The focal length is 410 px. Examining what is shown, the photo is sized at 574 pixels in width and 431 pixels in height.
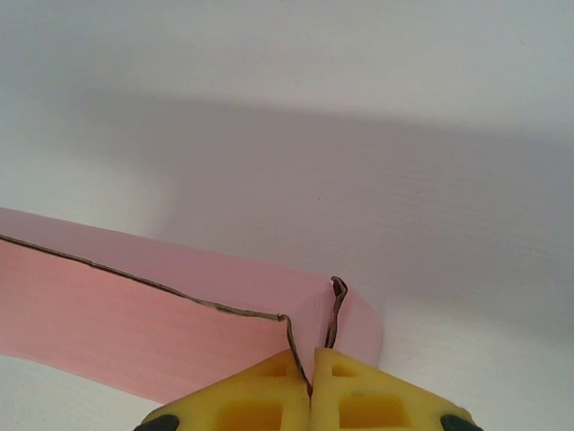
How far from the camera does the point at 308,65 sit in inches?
9.49

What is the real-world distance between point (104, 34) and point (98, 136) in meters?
0.088

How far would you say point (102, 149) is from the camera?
0.282 m

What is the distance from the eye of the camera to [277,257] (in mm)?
216

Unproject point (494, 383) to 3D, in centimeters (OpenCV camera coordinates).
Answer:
(8.8, 7.1, 16.6)

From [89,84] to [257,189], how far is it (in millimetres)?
170

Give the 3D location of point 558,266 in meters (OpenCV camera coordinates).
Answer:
(0.118, 0.022, 0.169)

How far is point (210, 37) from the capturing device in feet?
0.901

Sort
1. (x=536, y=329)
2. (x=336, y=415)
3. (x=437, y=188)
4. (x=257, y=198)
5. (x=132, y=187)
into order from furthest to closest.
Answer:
(x=132, y=187) → (x=257, y=198) → (x=437, y=188) → (x=536, y=329) → (x=336, y=415)

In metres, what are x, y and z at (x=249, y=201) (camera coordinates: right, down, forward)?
(-0.021, -0.008, 0.231)

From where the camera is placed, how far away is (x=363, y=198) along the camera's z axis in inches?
8.18

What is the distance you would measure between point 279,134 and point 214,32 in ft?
0.318

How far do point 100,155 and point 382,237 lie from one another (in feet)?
0.656

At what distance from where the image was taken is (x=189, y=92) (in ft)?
0.879

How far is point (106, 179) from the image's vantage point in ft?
0.897

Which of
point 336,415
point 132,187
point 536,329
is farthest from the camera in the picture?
point 132,187

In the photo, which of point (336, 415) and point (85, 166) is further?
point (85, 166)

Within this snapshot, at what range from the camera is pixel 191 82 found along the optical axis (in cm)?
27.0

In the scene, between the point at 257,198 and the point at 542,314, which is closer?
the point at 542,314

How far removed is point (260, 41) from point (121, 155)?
0.387 feet

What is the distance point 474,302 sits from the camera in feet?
0.581

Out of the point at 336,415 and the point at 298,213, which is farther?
the point at 298,213

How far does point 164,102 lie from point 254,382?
0.237 meters
